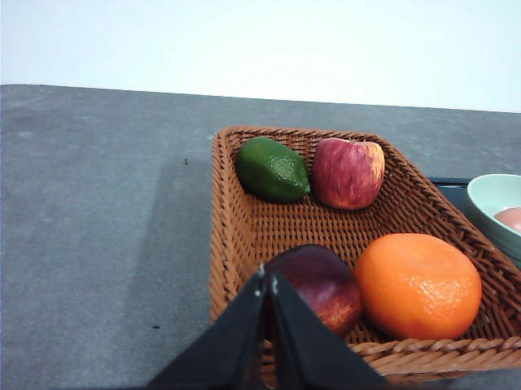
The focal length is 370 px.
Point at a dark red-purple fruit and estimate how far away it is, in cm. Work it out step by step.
Position in the image: (319, 286)
Endpoints: (286, 252), (360, 315)
Size in pixels = sqrt((360 - 286)^2 + (315 - 252)^2) = 97 px
Actual size ≈ 5.6 cm
Distance = focal length * actual size / size in pixels = 370 * 5.6 / 97 = 21.4 cm
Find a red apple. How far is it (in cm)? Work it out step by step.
Position in the image: (348, 172)
Endpoints: (312, 170), (383, 178)
Size in pixels = sqrt((383 - 312)^2 + (178 - 170)^2) = 71 px
Actual size ≈ 6.8 cm
Distance = focal length * actual size / size in pixels = 370 * 6.8 / 71 = 35.4 cm
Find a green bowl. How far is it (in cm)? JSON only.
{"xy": [498, 199], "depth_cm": 37.7}
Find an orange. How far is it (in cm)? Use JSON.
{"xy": [417, 284], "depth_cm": 21.5}
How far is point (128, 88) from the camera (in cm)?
67.3
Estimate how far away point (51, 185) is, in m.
0.38
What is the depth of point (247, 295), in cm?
10.7
